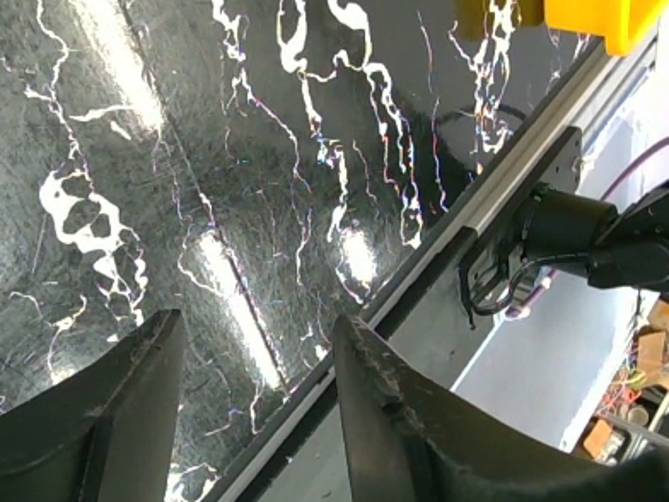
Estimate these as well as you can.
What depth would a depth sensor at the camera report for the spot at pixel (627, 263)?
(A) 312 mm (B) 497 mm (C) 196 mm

(B)

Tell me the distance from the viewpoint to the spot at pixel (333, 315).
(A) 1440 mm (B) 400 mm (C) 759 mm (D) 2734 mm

(B)

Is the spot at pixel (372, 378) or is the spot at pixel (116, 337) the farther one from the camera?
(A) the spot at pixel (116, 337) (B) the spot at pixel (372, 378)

(A)

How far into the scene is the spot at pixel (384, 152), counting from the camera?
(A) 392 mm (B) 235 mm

(A)

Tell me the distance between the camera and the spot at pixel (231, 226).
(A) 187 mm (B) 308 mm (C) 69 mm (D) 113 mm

(B)

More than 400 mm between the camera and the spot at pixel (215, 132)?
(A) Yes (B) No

(B)

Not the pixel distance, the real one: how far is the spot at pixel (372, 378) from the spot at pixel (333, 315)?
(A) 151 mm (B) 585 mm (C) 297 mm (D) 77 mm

(C)

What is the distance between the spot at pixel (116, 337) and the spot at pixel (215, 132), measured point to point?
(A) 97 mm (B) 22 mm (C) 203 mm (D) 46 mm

(A)

